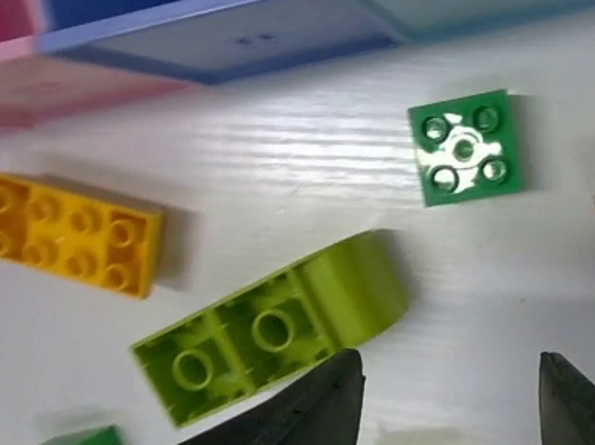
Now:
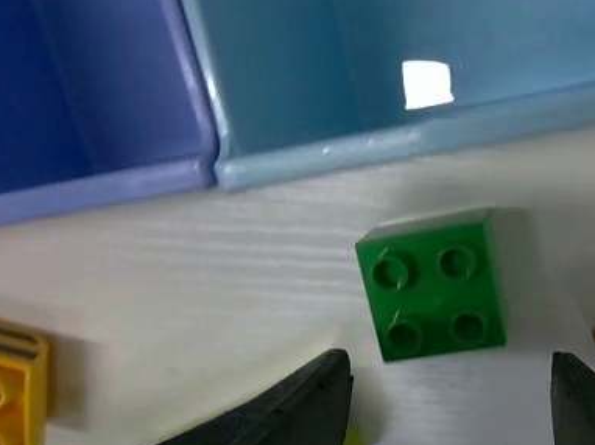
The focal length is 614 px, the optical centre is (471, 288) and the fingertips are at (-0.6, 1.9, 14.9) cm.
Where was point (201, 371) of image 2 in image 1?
[281, 234]
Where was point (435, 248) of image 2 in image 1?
[468, 107]
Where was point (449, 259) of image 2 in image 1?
[478, 114]
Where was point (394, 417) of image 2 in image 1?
[431, 268]
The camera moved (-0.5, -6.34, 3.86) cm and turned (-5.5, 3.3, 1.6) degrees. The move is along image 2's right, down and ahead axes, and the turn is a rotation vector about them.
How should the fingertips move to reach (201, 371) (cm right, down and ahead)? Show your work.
Same point in image 1: (281, 234)
Lens distortion: small
With the camera's turn undone = (281, 234) rotated by (5.5, -3.3, -1.6) degrees = (236, 178)
Disparity in y = 178 - 371 = -193 px
Pixels from centre = 178 - 288 = -110 px
Depth = (focal length × move down - pixels from centre × move ahead) / disparity = (614 × (-6.34) - (-110) × 3.86) / (-193) = (-3892.76 - (-424.6)) / (-193) = -3468.16 / (-193) = 18.0 cm
Right of the camera = (x - centre x) × depth / focal length = (201 - 471) × 18.0 / 614 = -7.9 cm
Down from the camera = (y - centre y) × depth / focal length = (371 - 288) × 18.0 / 614 = 2.4 cm
Offset = (right, down, depth) - fingertips = (-7.9, 2.4, 18.0) - (-0.6, 1.9, 14.9) = (-7.3, 0.5, 3.1) cm
Between the fingers? no
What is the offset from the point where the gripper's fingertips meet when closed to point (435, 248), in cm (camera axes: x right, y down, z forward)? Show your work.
Same point in image 1: (468, 107)
Lens distortion: small
With the camera's turn undone = (468, 107) rotated by (5.5, -3.3, -1.6) degrees = (426, 41)
Disparity in y = 41 - 248 = -207 px
Pixels from centre = 41 - 288 = -247 px
Depth = (focal length × move down - pixels from centre × move ahead) / disparity = (614 × (-6.34) - (-247) × 3.86) / (-207) = (-3892.76 - (-953.42)) / (-207) = -2939.34 / (-207) = 14.2 cm
Right of the camera = (x - centre x) × depth / focal length = (435 - 471) × 14.2 / 614 = -0.8 cm
Down from the camera = (y - centre y) × depth / focal length = (248 - 288) × 14.2 / 614 = -0.9 cm
Offset = (right, down, depth) - fingertips = (-0.8, -0.9, 14.2) - (-0.6, 1.9, 14.9) = (-0.2, -2.8, -0.7) cm
Between the fingers? no
